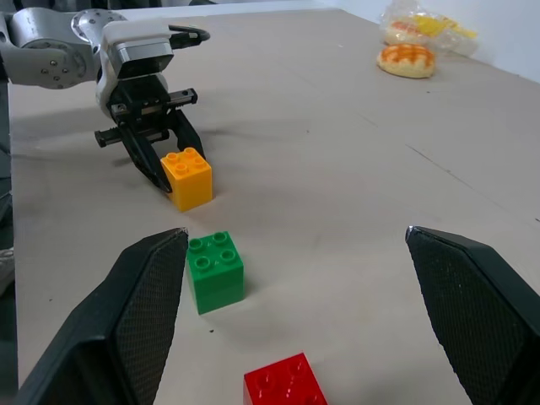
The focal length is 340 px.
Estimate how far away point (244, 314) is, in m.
0.205
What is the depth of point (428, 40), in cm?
64.5
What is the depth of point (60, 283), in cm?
21.2
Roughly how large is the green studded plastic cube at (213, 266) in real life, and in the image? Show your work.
Actual size ≈ 4.4 cm
Edge pixels: (204, 237), (226, 305)
Apparent size = √((226 − 204)² + (305 − 237)²) = 71 px
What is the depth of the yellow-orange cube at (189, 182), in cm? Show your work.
Actual size ≈ 4.5 cm
Edge pixels: (183, 151), (195, 206)
Apparent size = √((195 − 183)² + (206 − 151)²) = 56 px
Depth = focal length × actual size ÷ apparent size = 340 × 4.5 ÷ 56 = 27.3 cm
